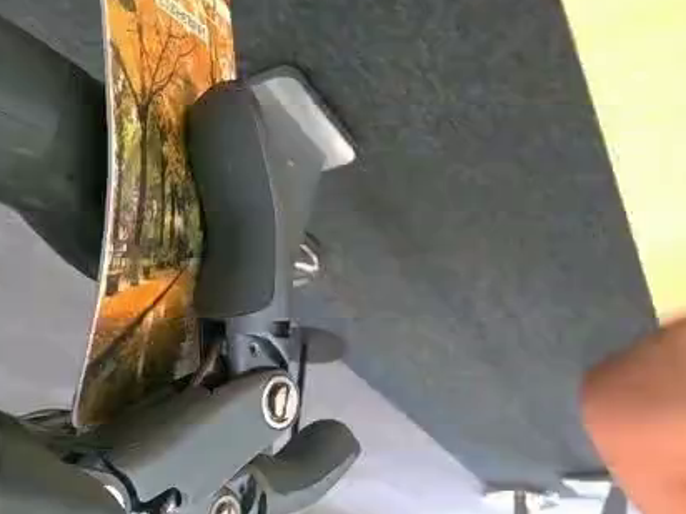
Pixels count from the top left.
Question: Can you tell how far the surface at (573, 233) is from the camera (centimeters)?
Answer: It's about 178.0 centimeters away.

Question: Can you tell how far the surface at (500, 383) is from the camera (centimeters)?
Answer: It's about 261.8 centimeters away.

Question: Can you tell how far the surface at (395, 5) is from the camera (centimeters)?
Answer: It's about 121.9 centimeters away.

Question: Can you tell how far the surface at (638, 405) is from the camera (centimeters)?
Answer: It's about 49.1 centimeters away.

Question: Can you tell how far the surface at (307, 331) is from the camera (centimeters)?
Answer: It's about 235.7 centimeters away.

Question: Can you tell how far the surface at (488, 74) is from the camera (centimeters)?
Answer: It's about 134.9 centimeters away.

